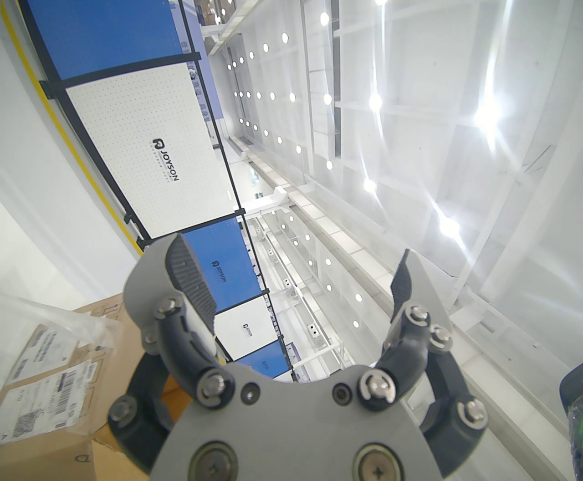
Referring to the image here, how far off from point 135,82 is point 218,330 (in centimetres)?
335.9

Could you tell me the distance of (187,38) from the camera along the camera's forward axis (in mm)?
1625

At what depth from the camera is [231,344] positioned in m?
3.836

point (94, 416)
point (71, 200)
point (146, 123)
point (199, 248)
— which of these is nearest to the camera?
point (94, 416)

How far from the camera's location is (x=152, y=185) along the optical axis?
6.833ft

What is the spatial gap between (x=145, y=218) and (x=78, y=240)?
85.0 centimetres

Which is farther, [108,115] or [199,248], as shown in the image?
[199,248]

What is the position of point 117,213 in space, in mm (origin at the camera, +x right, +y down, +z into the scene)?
(-1740, -257, 2029)

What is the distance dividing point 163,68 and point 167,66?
1.41 inches

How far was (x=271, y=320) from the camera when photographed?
391.2 cm

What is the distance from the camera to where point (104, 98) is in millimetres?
1602

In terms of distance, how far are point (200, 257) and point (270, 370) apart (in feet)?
11.432

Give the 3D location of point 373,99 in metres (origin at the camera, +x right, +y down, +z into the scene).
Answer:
(2.499, -4.654, 7.028)

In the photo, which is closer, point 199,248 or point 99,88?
point 99,88

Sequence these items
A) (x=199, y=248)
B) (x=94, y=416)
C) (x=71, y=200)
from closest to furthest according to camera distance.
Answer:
(x=94, y=416) < (x=71, y=200) < (x=199, y=248)

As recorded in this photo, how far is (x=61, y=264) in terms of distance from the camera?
1203mm

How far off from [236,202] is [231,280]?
1.195 m

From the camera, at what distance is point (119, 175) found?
75.59 inches

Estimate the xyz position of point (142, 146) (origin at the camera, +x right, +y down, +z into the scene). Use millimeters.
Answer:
(-1395, -840, 1886)

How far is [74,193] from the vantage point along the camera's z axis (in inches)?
58.94

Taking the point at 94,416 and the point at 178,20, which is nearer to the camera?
the point at 94,416

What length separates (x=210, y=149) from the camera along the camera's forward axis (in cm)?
213.3

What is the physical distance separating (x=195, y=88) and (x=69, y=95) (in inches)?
37.36
